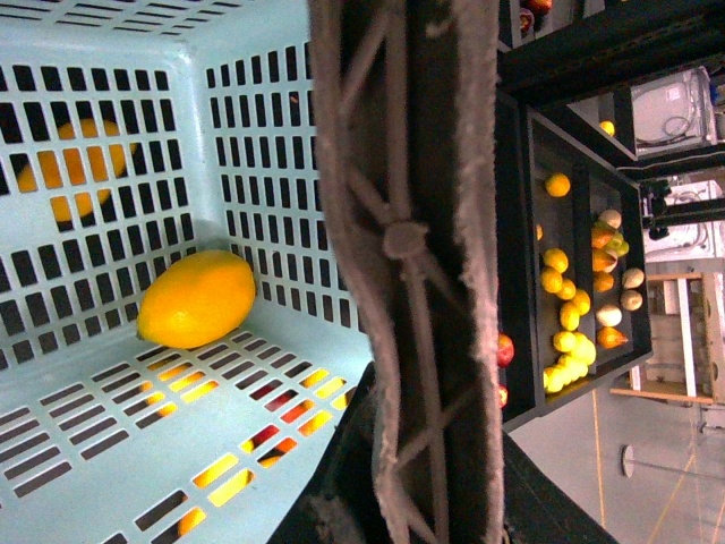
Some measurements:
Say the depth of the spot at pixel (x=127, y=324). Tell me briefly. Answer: 12.4 in or so.
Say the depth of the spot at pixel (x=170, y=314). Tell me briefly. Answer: 11.6 in or so.
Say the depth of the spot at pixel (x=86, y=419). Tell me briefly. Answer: 10.3 in or so.
